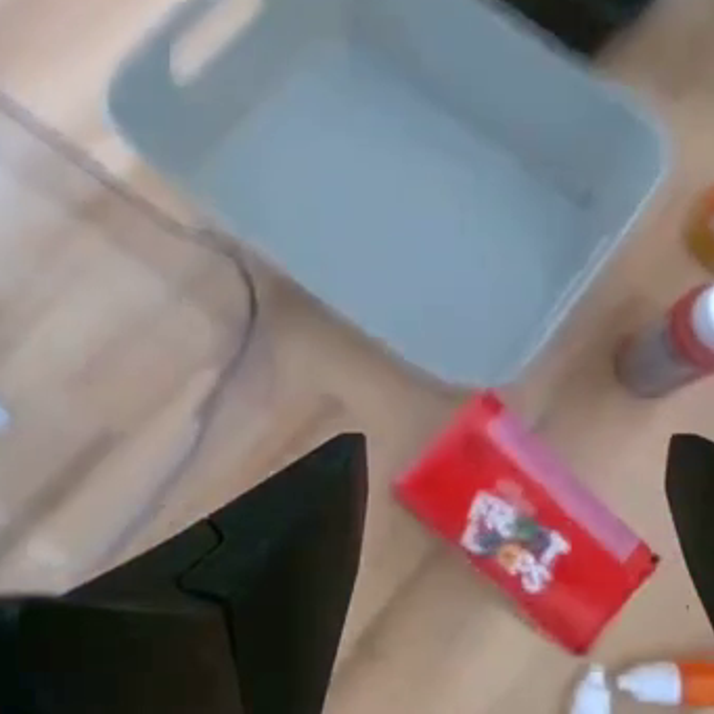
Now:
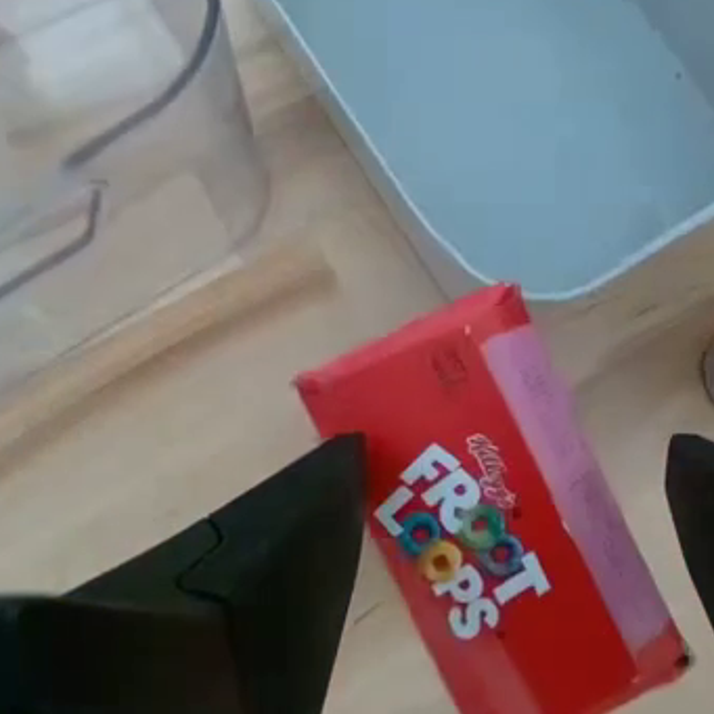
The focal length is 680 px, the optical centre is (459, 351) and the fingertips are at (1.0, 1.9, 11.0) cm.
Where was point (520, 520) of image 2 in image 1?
[541, 518]
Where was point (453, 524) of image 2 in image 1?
[506, 533]
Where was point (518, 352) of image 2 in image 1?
[508, 426]
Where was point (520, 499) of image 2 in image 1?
[537, 506]
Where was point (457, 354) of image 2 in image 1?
[474, 442]
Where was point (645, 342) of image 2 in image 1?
[574, 366]
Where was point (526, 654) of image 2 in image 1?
[571, 588]
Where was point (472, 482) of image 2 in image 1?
[508, 506]
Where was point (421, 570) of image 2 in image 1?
[498, 563]
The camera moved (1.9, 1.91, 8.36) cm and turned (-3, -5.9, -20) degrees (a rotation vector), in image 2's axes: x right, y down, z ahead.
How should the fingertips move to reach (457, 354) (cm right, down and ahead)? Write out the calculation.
In image 1: (474, 442)
Lens distortion: small
Corrected for the turn = (474, 442) rotated by (3, 5.9, 20) degrees = (517, 419)
Parallax in y = 419 − 354 = 65 px
Pixels from centre = 419 − 351 = 68 px
Depth = (focal length × move down − pixels from centre × move ahead) ÷ parallax = (680 × 1.91 − 68 × 8.36) ÷ 65 = (1298.8 − 568.48) ÷ 65 = 730.32 ÷ 65 = 11.2 cm
Right of the camera = (x − centre x) × depth ÷ focal length = (457 − 459) × 11.2 ÷ 680 = 0.0 cm
Down from the camera = (y − centre y) × depth ÷ focal length = (354 − 351) × 11.2 ÷ 680 = 0.0 cm
From the fingertips = (right, down, depth) − fingertips = (0.0, 0.0, 11.2) − (1.0, 1.9, 11.0) = (-1.0, -1.9, 0.2) cm
Between the fingers? maybe
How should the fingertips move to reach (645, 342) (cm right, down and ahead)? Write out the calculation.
In image 1: (574, 366)
Lens distortion: small
Corrected for the turn = (574, 366) rotated by (3, 5.9, 20) degrees = (640, 383)
Parallax in y = 383 − 342 = 41 px
Pixels from centre = 383 − 351 = 32 px
Depth = (focal length × move down − pixels from centre × move ahead) ÷ parallax = (680 × 1.91 − 32 × 8.36) ÷ 41 = (1298.8 − 267.52) ÷ 41 = 1031.28 ÷ 41 = 25.2 cm
Right of the camera = (x − centre x) × depth ÷ focal length = (645 − 459) × 25.2 ÷ 680 = 6.9 cm
Down from the camera = (y − centre y) × depth ÷ focal length = (342 − 351) × 25.2 ÷ 680 = -0.3 cm
From the fingertips = (right, down, depth) − fingertips = (6.9, -0.3, 25.2) − (1.0, 1.9, 11.0) = (5.9, -2.2, 14.2) cm
Between the fingers? no
